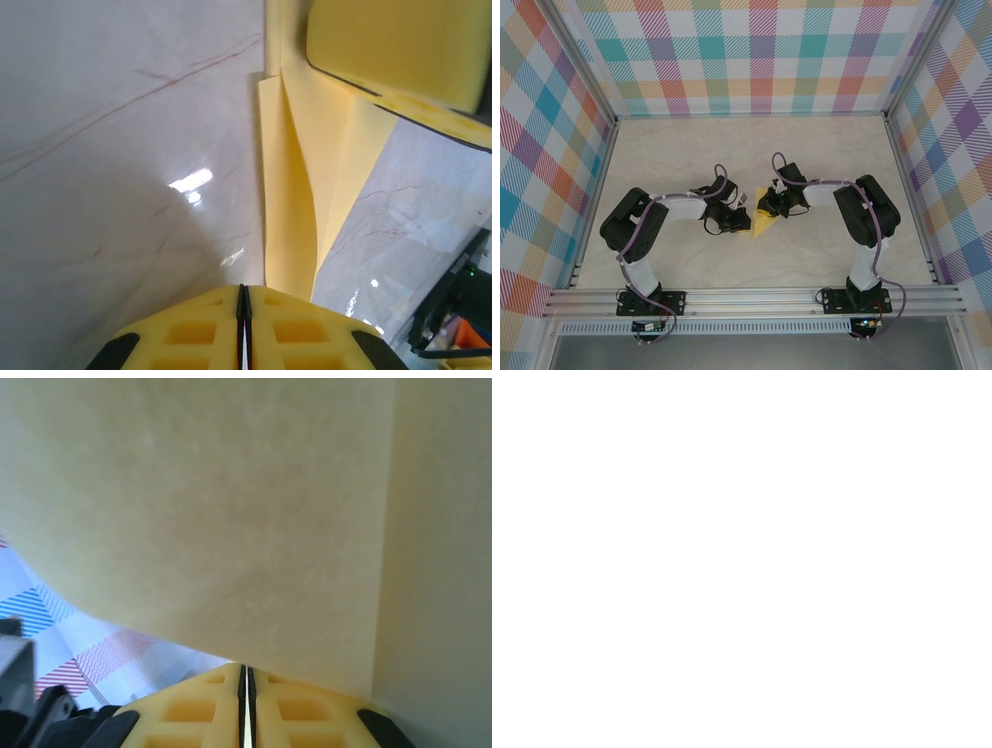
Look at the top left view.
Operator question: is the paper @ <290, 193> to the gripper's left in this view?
No.
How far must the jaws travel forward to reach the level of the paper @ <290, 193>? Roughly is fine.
2 centimetres.
